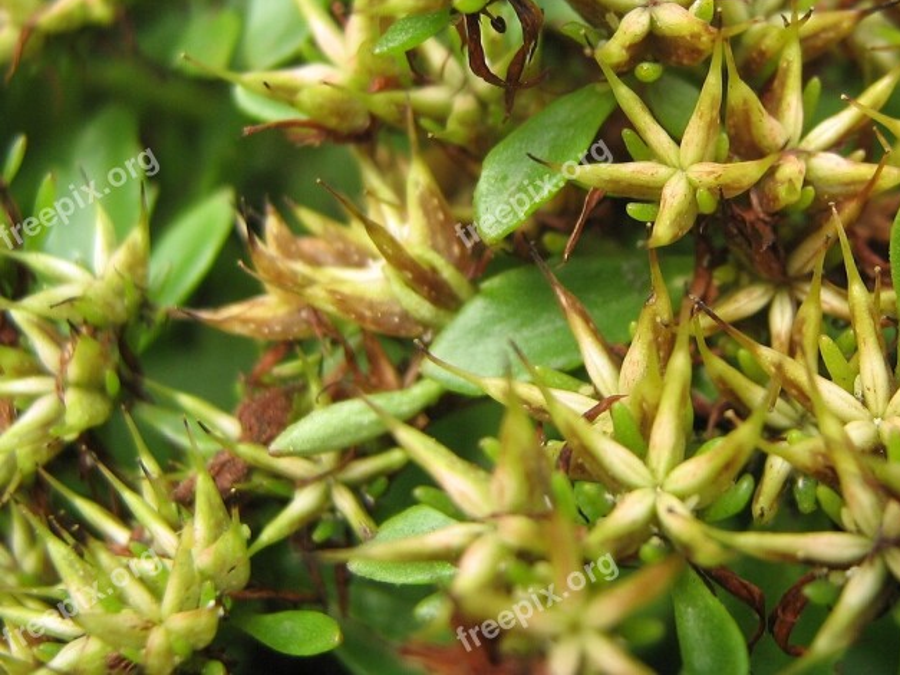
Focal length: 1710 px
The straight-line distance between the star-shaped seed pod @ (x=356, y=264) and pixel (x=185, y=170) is 2.4 centimeters.
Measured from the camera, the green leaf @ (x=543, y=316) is 7.9 centimeters away.
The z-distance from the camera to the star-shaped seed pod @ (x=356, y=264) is 8.4 centimeters.
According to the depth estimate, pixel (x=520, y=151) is 7.8 centimeters from the camera.
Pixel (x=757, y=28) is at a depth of 7.8 centimeters.
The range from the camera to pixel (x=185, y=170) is 10.3 centimeters.
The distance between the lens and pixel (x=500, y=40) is 8.2 centimeters.
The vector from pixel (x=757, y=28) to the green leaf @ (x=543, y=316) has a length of 1.6 centimeters.
